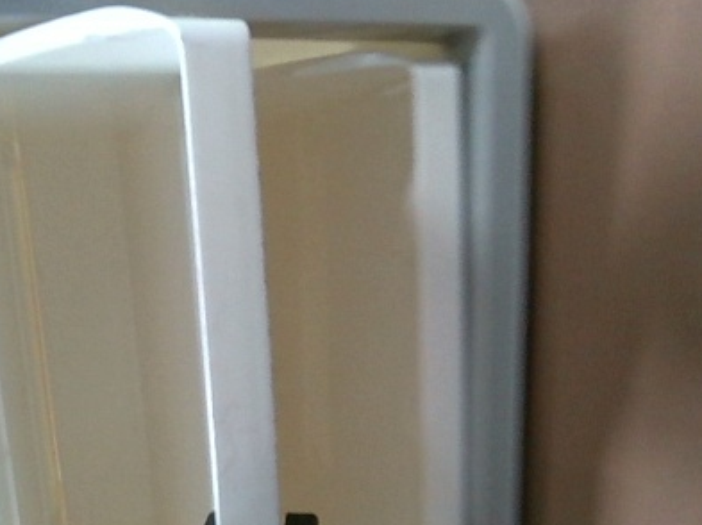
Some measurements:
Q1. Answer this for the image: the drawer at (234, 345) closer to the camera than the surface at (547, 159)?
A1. yes

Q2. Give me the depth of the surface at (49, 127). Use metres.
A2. 0.261 m

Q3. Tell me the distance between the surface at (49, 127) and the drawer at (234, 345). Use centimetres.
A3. 18.4 cm

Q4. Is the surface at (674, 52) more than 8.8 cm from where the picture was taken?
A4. yes

